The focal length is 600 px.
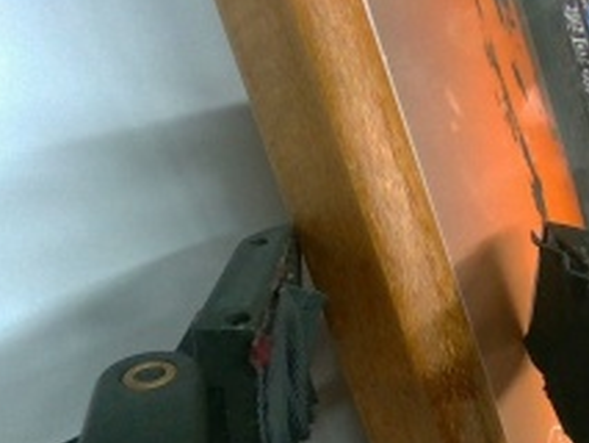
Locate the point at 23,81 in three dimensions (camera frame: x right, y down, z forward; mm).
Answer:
(-56, -29, 135)

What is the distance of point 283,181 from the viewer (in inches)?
3.41

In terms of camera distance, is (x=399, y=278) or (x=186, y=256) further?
(x=186, y=256)

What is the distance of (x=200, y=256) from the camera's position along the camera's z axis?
0.430 feet

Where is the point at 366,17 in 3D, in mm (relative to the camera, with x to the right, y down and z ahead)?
(9, -26, 78)

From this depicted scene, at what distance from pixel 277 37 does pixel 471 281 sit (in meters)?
0.044

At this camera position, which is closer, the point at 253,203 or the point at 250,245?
the point at 250,245

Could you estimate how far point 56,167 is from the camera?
12.9cm

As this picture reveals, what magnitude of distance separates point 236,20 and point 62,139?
0.206 feet

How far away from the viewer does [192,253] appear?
131 millimetres

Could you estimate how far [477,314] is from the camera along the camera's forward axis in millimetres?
87

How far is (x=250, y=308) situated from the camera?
0.239 ft

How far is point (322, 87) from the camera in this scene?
0.247ft

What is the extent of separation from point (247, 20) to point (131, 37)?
0.078m

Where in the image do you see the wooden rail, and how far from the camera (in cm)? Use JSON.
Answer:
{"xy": [388, 283], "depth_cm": 7.6}

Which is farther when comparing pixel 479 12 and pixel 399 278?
pixel 479 12

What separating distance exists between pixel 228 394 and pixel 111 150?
79 millimetres

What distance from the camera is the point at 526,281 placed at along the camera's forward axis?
0.095m
